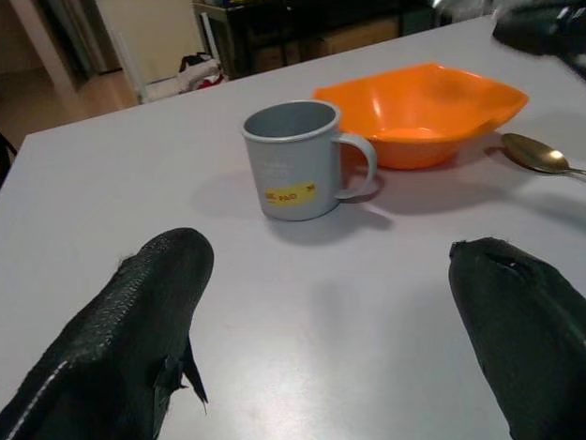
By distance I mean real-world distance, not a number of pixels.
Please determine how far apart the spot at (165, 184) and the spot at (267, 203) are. 5.7in.
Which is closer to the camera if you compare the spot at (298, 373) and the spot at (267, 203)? The spot at (298, 373).
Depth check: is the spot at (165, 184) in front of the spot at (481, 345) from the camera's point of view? Nope.
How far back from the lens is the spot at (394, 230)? 11.8in.
